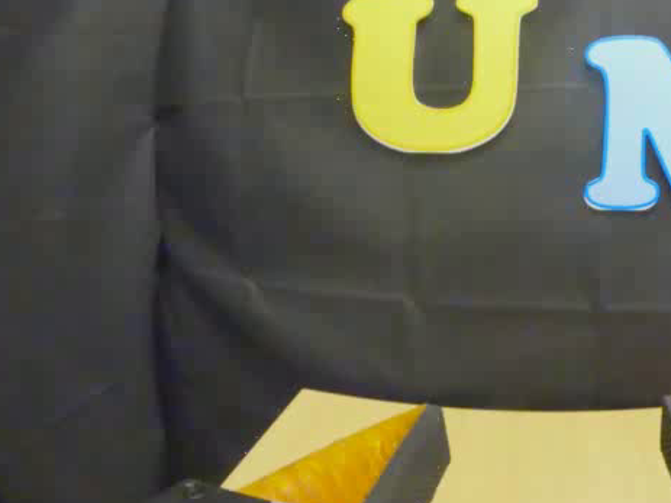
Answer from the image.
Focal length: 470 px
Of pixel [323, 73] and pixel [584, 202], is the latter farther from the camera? No
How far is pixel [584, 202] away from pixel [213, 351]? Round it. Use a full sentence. The distance separating pixel [584, 202] and pixel [213, 351] is roughly 94 centimeters.
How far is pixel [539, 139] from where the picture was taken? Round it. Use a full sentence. From the lens, pixel [539, 139] is about 71 centimeters away.
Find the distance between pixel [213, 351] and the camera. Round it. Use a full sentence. In camera coordinates, pixel [213, 351] has a depth of 113 centimeters.
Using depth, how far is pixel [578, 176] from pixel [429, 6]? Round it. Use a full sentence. The distance from pixel [578, 176] to pixel [429, 6] is 47 centimeters.
